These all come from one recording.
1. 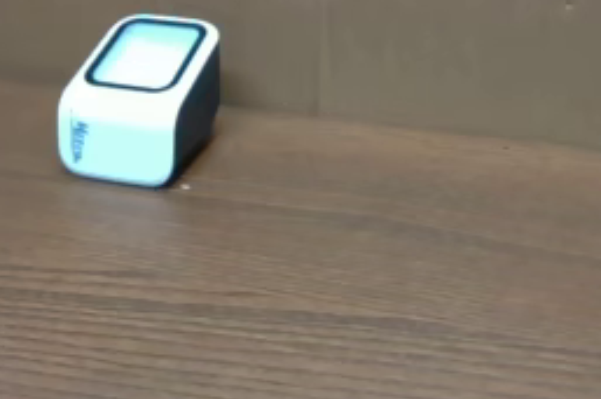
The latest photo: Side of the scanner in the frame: left.
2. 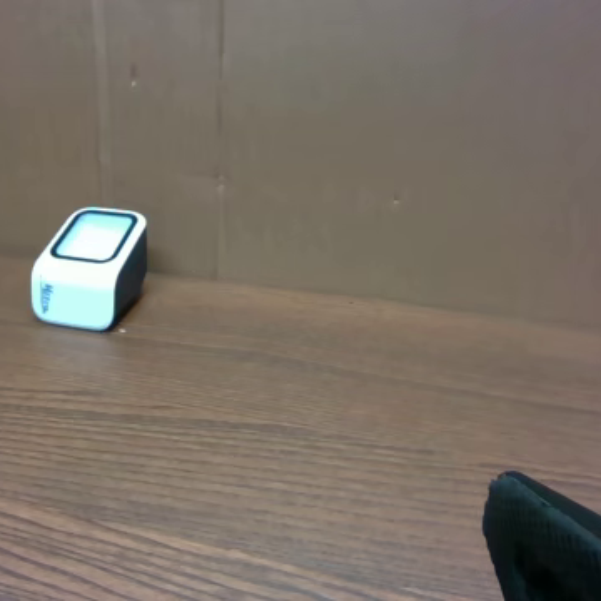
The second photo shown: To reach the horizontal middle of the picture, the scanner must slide right.
